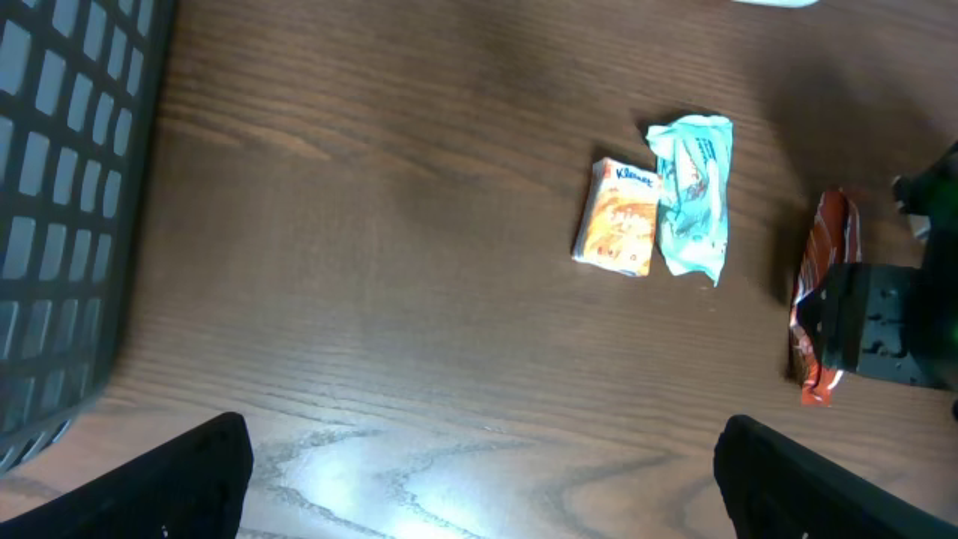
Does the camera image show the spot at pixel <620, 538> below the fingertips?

Yes.

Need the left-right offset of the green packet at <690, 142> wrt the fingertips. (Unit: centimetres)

14.5 cm to the right.

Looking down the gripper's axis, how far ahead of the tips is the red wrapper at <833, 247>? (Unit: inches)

10.6 in.

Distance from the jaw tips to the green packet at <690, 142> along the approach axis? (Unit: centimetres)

27.1 cm.

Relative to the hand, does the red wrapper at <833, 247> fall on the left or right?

Right.

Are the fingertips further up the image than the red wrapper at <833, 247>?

No.

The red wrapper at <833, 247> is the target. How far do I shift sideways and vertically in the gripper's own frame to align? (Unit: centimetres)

26.8 cm to the right and 7.5 cm down.

